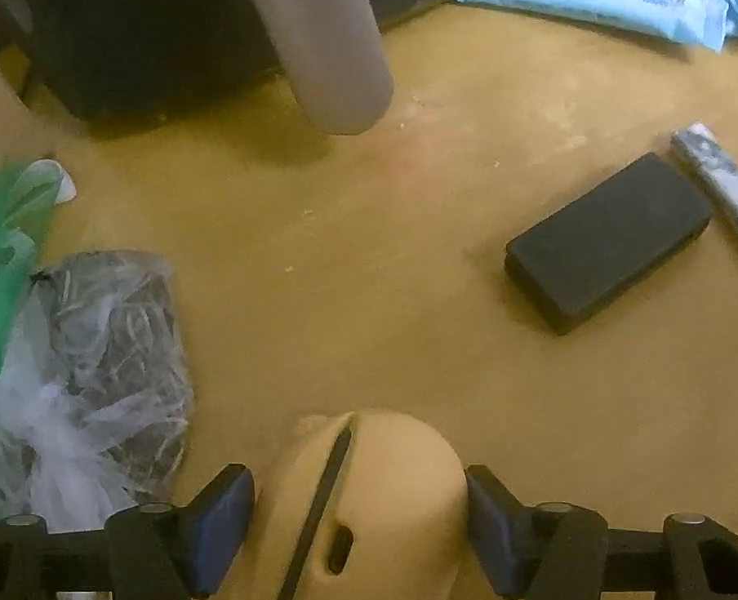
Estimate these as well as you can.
the crumpled plastic bags at (69,383) depth from viewpoint ... 185mm
the surface at (210,169) depth ... 251mm
measured depth of the tan egg-shaped case at (363,515) ... 126mm
